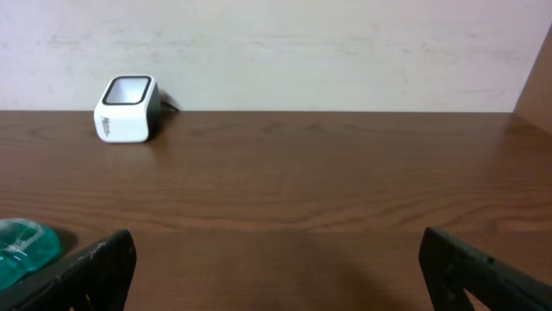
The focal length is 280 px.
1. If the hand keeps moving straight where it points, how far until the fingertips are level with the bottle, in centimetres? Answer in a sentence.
Ignoring sideways offset, the bottle is ahead of the fingertips along the gripper's axis by 12.6 centimetres.
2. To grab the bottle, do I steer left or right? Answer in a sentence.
To grasp the bottle, the jaws have to slide left.
